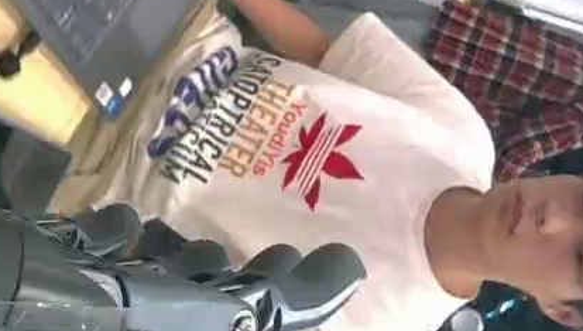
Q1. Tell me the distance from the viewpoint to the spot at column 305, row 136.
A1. 90.6 cm

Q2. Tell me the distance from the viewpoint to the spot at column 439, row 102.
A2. 92.1 cm

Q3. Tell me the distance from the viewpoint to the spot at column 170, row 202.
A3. 90.0 cm

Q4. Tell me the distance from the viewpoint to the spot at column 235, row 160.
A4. 90.8 cm

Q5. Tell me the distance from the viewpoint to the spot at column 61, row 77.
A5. 51.3 cm

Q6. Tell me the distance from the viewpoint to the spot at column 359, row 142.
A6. 88.4 cm

